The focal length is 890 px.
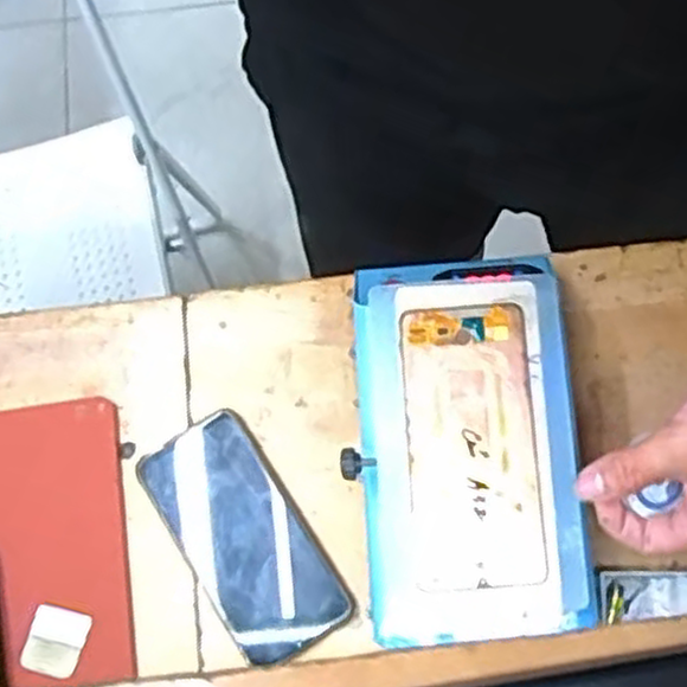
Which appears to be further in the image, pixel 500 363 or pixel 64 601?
pixel 64 601

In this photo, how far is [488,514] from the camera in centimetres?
46.6

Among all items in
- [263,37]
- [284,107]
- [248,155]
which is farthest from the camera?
[248,155]

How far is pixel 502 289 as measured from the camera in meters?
0.501

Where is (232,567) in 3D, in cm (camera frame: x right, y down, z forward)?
(-7.1, 14.9, 59.6)

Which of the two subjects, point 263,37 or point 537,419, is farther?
point 263,37

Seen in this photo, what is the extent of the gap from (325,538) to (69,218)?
56.9 cm

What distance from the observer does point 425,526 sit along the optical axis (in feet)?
1.535

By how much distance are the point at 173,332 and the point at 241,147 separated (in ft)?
2.898

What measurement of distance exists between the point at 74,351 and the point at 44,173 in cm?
44.0

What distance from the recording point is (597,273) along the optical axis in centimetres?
63.5

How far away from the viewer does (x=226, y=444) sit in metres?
0.625

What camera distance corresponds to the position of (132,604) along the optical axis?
1.971 ft

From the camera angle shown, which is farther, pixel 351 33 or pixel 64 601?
pixel 64 601

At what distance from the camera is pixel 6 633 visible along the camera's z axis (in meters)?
0.592

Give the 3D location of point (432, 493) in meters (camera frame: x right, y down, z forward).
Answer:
(0.049, 0.081, 0.473)

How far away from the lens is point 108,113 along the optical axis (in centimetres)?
157.2

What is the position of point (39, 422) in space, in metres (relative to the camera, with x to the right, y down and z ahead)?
(-0.208, 0.055, 0.643)

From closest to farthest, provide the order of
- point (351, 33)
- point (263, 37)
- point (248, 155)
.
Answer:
1. point (351, 33)
2. point (263, 37)
3. point (248, 155)

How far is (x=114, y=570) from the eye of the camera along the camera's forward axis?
0.609m

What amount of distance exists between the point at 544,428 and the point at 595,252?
0.212 m

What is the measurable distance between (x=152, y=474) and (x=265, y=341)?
0.394 feet

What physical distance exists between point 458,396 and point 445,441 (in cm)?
2.6
